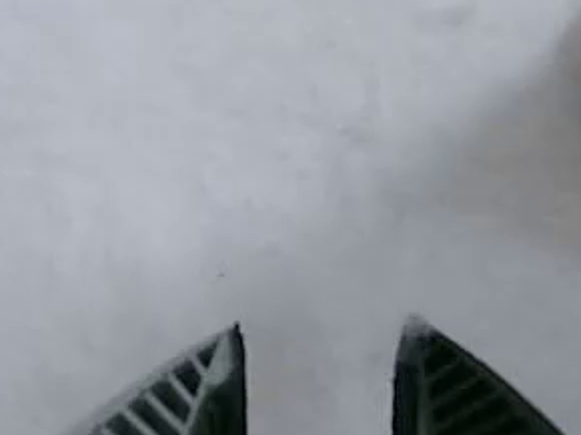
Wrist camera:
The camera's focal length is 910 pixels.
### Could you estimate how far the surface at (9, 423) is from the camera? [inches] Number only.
7.2

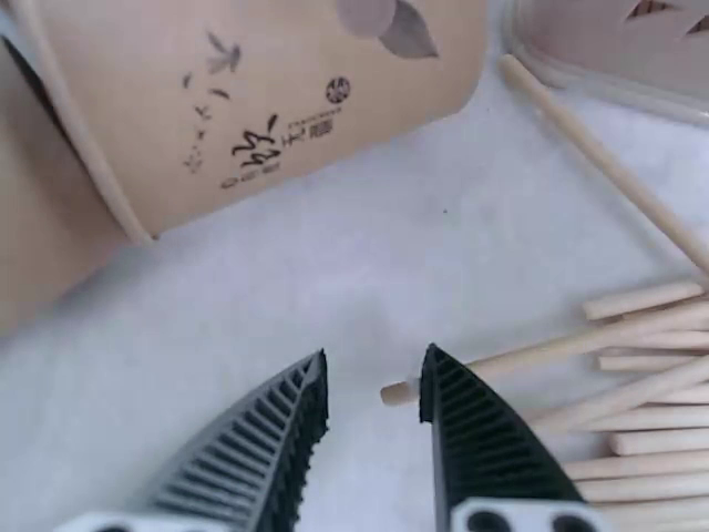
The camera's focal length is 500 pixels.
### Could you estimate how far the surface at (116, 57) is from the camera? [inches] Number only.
2.9

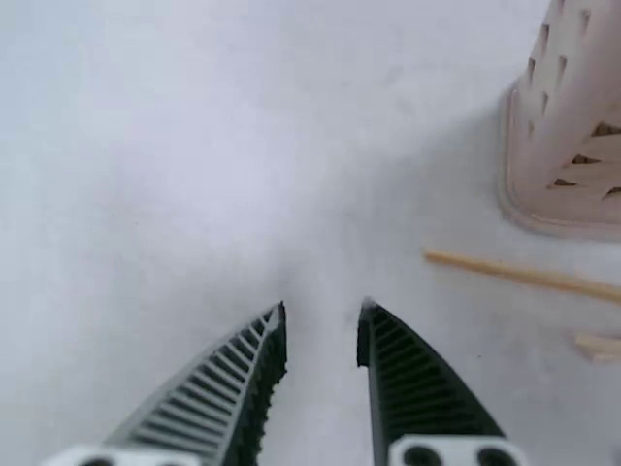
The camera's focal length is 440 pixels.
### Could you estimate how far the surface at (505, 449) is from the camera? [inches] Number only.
2.9

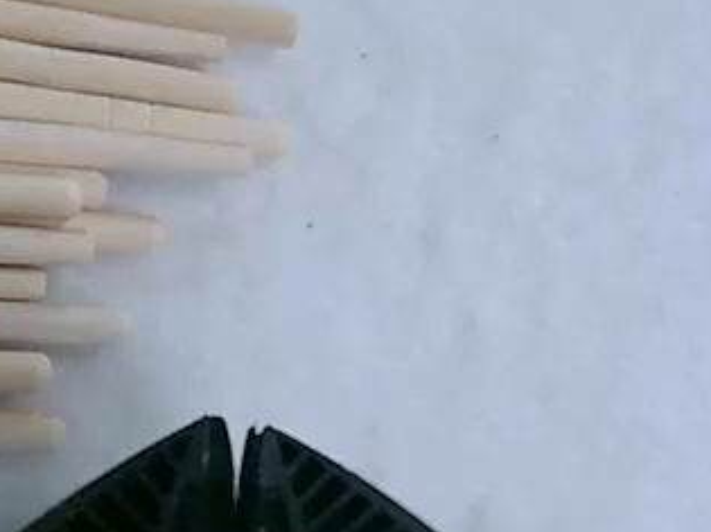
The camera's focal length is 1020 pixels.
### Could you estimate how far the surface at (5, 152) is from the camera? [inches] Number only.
5.4

